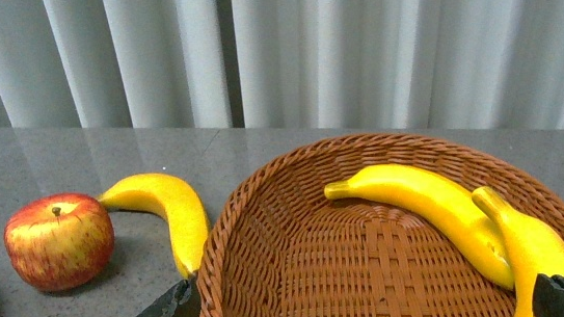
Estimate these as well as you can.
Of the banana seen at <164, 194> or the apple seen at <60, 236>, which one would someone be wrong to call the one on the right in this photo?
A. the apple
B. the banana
A. the apple
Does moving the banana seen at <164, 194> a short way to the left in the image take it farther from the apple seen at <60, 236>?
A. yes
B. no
B. no
